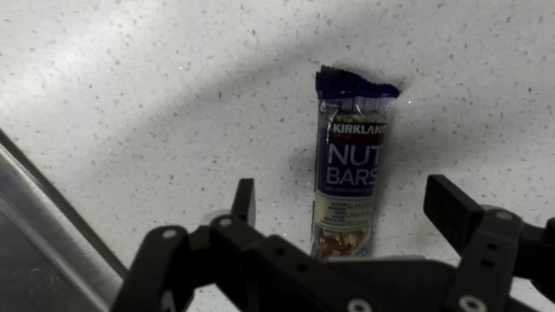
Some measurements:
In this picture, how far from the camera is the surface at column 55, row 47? 179 millimetres
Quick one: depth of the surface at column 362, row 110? 175 millimetres
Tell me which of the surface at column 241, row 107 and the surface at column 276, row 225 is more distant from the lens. The surface at column 276, row 225
